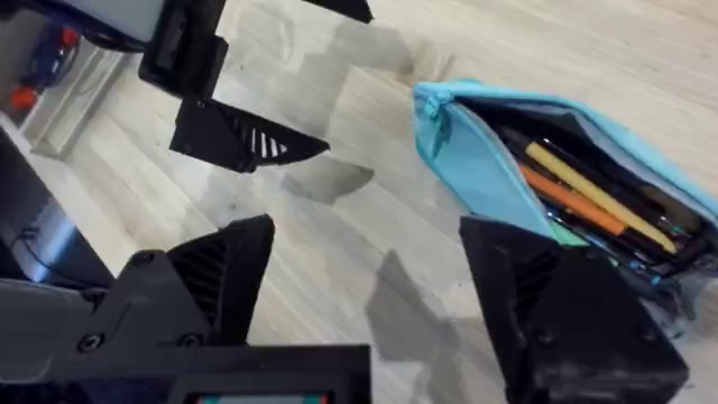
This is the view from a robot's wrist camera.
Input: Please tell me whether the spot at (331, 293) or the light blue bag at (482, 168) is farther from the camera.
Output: It would be the spot at (331, 293).
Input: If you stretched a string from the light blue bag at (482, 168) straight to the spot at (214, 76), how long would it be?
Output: They're about 8.1 inches apart.
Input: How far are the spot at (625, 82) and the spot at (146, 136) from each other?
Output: They're about 20.0 inches apart.
